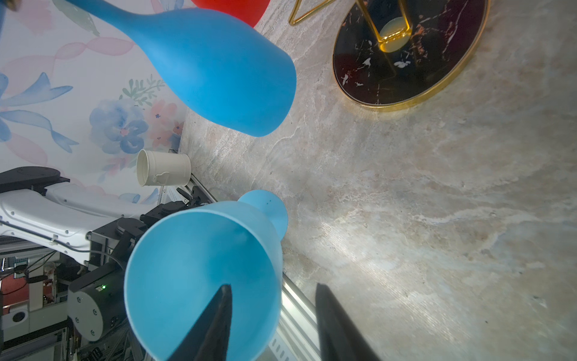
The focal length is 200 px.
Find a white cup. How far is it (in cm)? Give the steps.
Location: (163, 168)
Opposite edges: (136, 167), (190, 167)
Size in pixels = 190 − 136 = 54 px
Physical size ≈ 14.5 cm
Distance = focal length × physical size ÷ size in pixels = 200 × 14.5 ÷ 54 = 53.7 cm
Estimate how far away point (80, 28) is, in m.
0.436
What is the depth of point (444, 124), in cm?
22.2
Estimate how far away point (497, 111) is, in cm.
19.7
